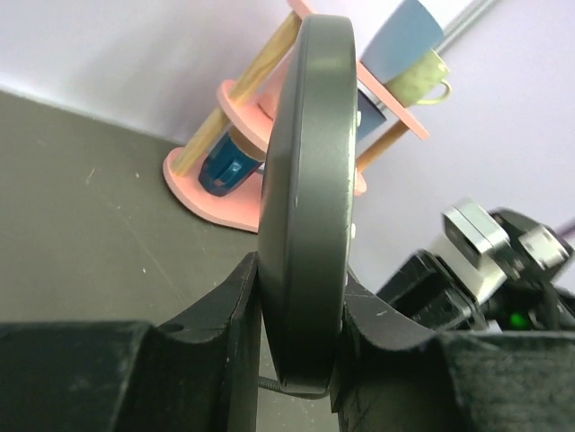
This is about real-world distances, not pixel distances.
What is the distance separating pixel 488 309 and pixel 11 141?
58.3cm

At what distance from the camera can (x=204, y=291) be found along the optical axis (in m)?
0.515

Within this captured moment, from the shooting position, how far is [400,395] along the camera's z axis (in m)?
0.046

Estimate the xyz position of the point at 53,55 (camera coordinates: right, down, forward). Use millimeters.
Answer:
(-353, -238, 513)

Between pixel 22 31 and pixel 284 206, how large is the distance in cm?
59.0

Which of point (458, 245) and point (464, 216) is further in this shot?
point (458, 245)

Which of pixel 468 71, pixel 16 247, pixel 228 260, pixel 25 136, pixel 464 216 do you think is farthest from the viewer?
pixel 468 71

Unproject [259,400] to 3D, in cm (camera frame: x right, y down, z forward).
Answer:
(-4.3, 24.2, 45.9)

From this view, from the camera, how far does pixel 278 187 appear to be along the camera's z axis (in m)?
0.090

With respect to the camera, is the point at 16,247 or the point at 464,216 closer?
the point at 464,216

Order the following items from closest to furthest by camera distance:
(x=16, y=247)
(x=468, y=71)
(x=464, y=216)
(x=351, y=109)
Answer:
(x=351, y=109) < (x=464, y=216) < (x=16, y=247) < (x=468, y=71)

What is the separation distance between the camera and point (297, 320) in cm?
8.1

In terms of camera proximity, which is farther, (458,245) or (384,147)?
(384,147)

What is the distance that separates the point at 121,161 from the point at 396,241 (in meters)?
0.663

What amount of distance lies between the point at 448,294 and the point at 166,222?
1.406 ft

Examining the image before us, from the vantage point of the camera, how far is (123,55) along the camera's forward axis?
56.4cm

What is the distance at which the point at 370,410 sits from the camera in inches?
2.37

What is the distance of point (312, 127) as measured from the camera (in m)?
0.080

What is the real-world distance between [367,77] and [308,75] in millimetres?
467

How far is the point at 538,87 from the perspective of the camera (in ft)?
2.475

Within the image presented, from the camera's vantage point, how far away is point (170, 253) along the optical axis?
516 millimetres

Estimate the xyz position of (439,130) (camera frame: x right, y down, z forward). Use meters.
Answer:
(0.368, -0.216, 0.871)

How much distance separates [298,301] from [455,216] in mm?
212
